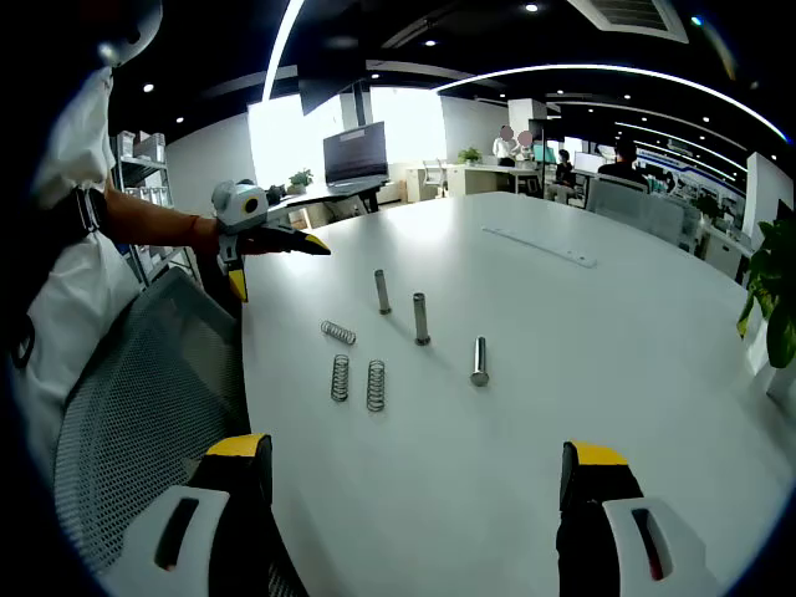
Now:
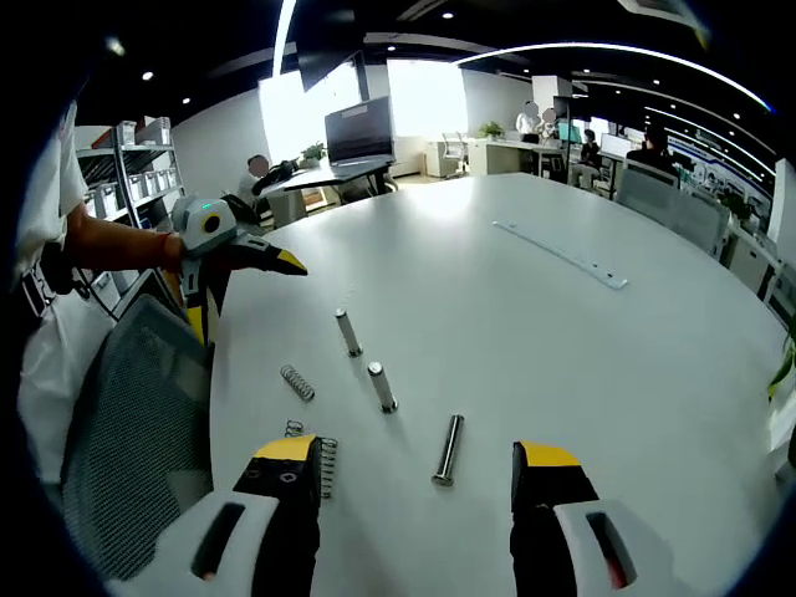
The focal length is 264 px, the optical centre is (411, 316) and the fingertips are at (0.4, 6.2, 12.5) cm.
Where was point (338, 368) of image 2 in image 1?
[372, 323]
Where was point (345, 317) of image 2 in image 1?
[381, 275]
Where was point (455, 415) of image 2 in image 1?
[478, 340]
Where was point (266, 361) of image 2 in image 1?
[296, 330]
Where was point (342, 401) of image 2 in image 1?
[381, 342]
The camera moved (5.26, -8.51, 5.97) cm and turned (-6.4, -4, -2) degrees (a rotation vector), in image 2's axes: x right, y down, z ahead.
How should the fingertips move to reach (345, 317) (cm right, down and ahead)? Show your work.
Same point in image 1: (381, 275)
Lens distortion: small
Without the rotation = (381, 275) rotated by (6.4, 4, 2) degrees = (401, 244)
Disparity in y = 244 − 317 = -73 px
Pixels from centre = 244 − 316 = -72 px
Depth = (focal length × move down − pixels from centre × move ahead) ÷ disparity = (264 × (-8.51) − (-72) × 5.97) ÷ (-73) = (-2246.64 − (-429.84)) ÷ (-73) = -1816.8 ÷ (-73) = 24.9 cm
Right of the camera ≈ -6.4 cm
Down from the camera ≈ 0.1 cm
From the fingertips = (right, down, depth) − fingertips = (-6.4, 0.1, 24.9) − (0.4, 6.2, 12.5) = (-6.8, -6.1, 12.4) cm
Between the fingers? no
